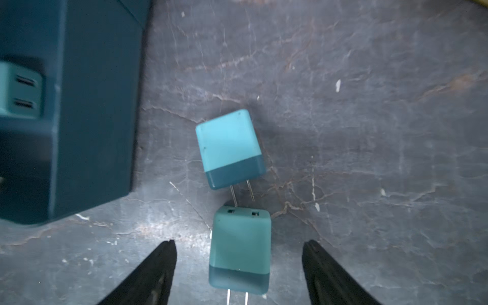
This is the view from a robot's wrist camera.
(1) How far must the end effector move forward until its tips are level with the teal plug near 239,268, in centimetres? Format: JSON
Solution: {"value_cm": 0.5}
